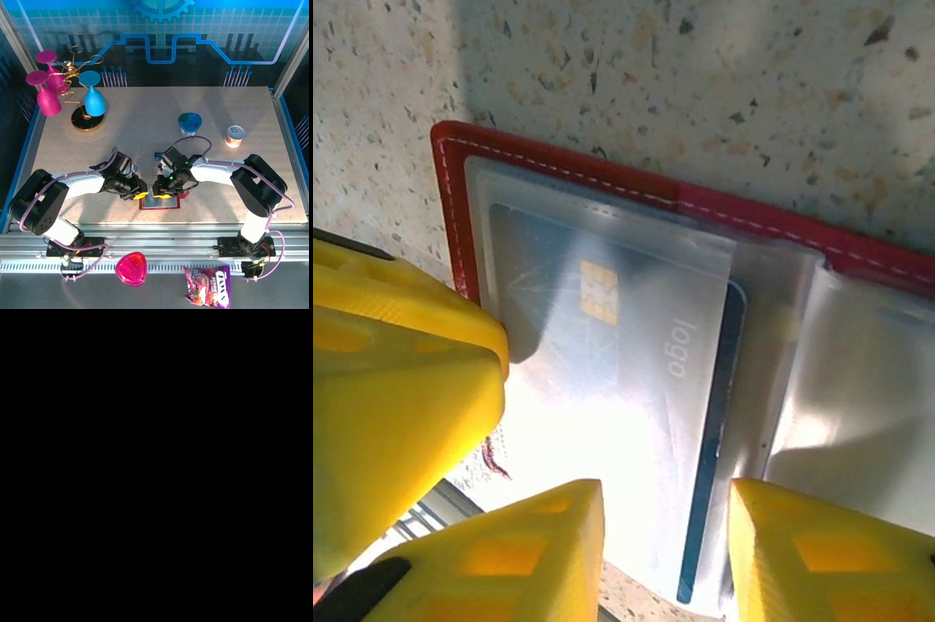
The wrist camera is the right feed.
Input: lateral delta fingertips to the pale card near <611, 343>
Give it in mm. Answer in a sentence.
Output: My estimate is 10 mm to the left.
Input: Please report the left/right offset of the card holder near <630, 191> from the gripper. Give it in mm. Answer in a sentence.
Output: I'd say 6 mm to the left.
Input: How far must the arm move sideways so the gripper is aligned with the dark card near <714, 427> in mm? Tell me briefly.
Output: Estimate: 9 mm to the right.
Input: how much further forward from the fingertips to the pale card near <611, 343>
Give it in mm. Tell me briefly.
Output: 16 mm.
Input: In gripper-forward terms, how far away is the card holder near <630, 191> from the tips in mm? Tell me briefly.
Output: Looks like 17 mm.
